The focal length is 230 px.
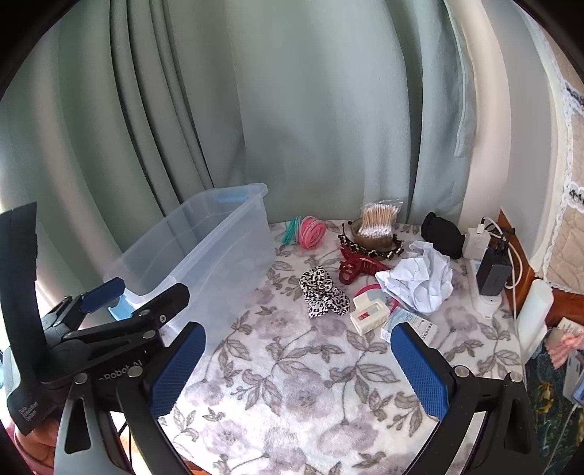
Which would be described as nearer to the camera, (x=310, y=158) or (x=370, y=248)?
(x=370, y=248)

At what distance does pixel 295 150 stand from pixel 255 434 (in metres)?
0.505

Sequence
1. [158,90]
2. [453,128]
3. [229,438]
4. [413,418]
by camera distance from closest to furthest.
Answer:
[413,418] → [229,438] → [453,128] → [158,90]

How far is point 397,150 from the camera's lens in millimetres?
342

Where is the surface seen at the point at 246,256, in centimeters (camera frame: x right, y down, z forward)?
(-8.3, 0.1, 38.3)

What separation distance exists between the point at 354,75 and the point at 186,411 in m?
0.601

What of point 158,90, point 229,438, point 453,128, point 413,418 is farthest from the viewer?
point 158,90

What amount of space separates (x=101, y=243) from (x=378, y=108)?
0.543 metres

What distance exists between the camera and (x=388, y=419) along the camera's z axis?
19.6cm

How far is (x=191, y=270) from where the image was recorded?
0.867 feet

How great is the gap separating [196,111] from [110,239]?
1.132 feet

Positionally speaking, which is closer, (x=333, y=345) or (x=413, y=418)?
(x=413, y=418)

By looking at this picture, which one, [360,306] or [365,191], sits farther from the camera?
[365,191]

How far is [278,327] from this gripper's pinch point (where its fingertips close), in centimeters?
23.2

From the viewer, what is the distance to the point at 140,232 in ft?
1.381

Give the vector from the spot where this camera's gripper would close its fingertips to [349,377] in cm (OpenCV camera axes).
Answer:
(7.0, 12.1, 12.5)

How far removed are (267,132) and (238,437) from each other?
0.543m

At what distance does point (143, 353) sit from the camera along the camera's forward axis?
8.2 cm

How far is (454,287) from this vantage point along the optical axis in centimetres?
31.3

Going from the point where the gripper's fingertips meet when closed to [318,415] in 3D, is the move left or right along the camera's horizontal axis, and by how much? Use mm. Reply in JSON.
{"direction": "right", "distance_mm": 28}

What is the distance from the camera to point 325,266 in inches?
17.08

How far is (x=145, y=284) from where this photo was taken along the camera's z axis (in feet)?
1.198

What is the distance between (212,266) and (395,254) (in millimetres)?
319

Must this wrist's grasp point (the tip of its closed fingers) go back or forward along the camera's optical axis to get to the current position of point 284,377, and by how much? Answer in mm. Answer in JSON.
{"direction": "forward", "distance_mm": 146}

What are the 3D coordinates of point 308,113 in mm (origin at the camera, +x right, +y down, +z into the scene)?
(26, -274, 370)

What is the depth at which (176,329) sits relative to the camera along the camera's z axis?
0.863ft

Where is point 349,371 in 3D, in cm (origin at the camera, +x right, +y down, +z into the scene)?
(7.2, 15.2, 26.2)
